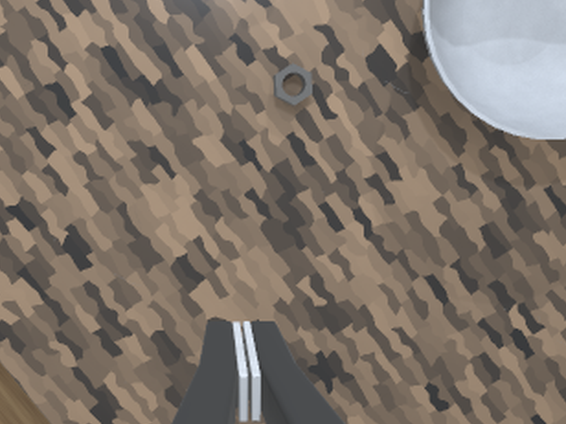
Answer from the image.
1. Calculate the distance from the nut @ 302,76 to the surface at 346,101. Answer in m.
Just about 0.042 m.
2. What distance is the nut @ 302,76 from the camera at, in m?
Approximately 0.385 m.
3. Give the depth of the surface at 87,4 relative to the camera. Answer in m.
It's roughly 0.363 m from the lens.
